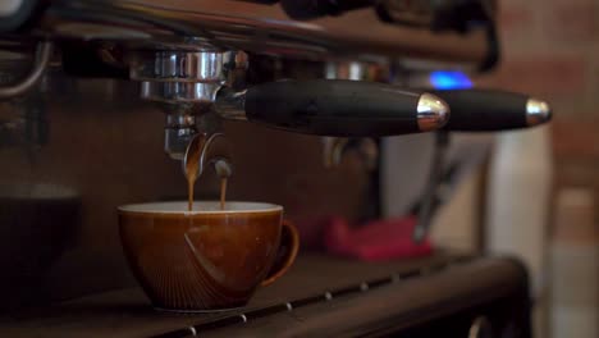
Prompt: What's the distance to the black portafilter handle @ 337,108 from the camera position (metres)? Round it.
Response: 0.86m.

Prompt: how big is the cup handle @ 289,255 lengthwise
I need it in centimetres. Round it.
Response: 4cm.

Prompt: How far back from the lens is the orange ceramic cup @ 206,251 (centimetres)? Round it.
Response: 89cm.

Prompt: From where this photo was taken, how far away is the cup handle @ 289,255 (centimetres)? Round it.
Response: 98cm.

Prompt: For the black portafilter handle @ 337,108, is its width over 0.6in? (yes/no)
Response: Yes.

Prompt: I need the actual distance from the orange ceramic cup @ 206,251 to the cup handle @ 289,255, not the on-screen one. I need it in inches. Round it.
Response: 4in.

